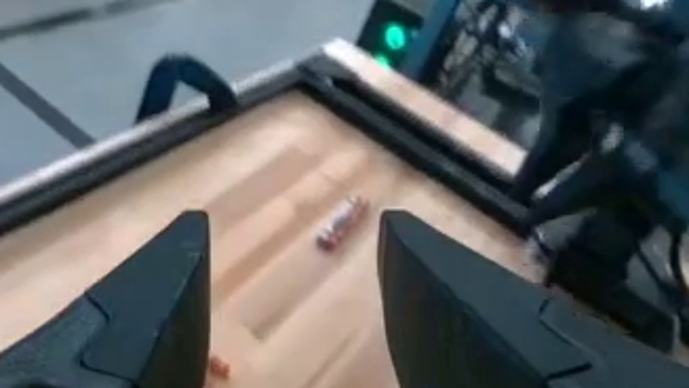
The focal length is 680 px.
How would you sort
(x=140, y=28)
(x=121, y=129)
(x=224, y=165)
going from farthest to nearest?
(x=140, y=28) → (x=121, y=129) → (x=224, y=165)

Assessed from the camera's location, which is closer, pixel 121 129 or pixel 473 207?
pixel 473 207

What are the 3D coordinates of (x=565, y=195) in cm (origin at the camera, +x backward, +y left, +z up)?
(-45.6, -13.6, 0.1)

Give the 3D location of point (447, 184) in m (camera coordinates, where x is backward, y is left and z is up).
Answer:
(-0.769, -0.108, 0.012)

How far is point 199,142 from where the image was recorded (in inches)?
25.69

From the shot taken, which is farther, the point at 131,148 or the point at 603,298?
the point at 603,298

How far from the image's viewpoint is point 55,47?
223.0cm

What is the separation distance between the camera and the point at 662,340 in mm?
630

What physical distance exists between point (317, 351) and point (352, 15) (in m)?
3.12

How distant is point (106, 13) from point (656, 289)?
2349mm

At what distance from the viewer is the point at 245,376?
1.561 ft

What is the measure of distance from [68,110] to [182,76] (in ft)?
4.95

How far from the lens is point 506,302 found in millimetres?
78

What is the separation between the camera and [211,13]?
9.499 feet

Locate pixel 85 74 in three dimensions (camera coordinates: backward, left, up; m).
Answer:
(-2.179, 0.872, 0.398)

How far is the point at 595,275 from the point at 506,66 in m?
2.25

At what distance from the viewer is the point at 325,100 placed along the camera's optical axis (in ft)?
2.62

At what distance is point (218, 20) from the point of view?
2.86 meters

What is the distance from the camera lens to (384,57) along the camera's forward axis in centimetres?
232.7

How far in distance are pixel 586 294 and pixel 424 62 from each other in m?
1.26

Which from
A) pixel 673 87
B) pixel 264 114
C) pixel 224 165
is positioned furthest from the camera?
pixel 264 114

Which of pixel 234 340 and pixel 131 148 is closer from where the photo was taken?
pixel 234 340

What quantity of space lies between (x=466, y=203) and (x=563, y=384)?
2.319 feet
